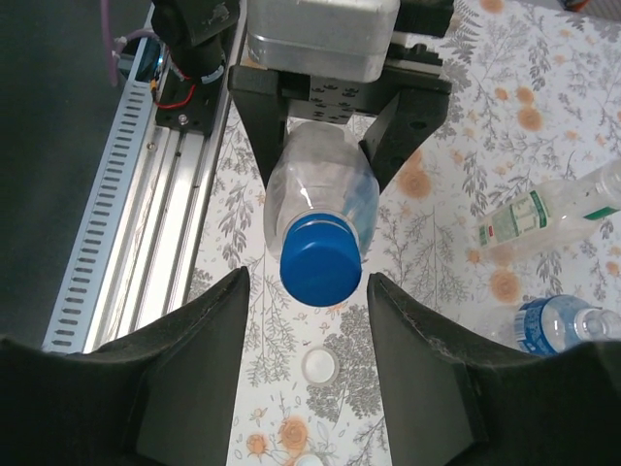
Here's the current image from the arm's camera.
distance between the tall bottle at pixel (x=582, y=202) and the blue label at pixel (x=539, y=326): 119 millimeters
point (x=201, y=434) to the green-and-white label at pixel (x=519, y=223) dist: 409 millimeters
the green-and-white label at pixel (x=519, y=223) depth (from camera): 406 millimeters
